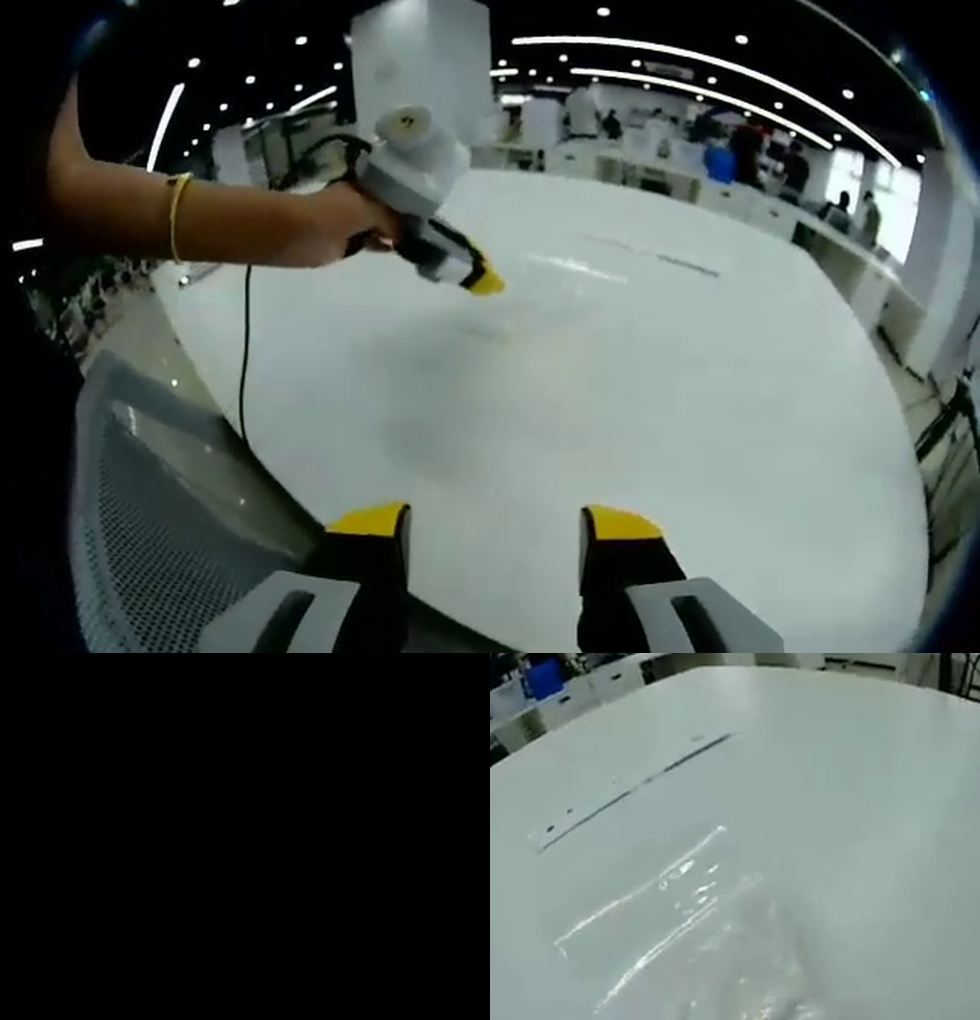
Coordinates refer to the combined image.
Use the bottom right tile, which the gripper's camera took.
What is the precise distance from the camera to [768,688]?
66.8 centimetres

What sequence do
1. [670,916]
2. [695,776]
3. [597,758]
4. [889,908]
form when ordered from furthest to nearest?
1. [597,758]
2. [695,776]
3. [670,916]
4. [889,908]

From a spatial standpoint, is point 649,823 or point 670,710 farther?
point 670,710

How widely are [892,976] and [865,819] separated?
0.477 ft

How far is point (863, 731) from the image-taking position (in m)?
0.421

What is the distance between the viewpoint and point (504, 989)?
18.8 cm

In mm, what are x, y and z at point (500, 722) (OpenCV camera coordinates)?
(-1475, -788, 1674)

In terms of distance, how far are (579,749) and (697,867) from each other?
46.8cm

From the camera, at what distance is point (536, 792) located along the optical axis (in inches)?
18.46

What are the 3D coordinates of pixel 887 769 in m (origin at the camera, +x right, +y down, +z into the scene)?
(0.167, -0.077, 0.334)

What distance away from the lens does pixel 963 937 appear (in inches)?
6.65

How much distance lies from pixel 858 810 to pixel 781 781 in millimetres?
89

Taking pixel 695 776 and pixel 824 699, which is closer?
pixel 695 776

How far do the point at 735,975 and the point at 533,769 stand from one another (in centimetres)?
61.7

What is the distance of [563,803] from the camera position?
406 mm

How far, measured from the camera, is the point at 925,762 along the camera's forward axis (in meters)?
0.337

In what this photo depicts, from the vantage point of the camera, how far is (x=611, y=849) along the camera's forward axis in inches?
11.79
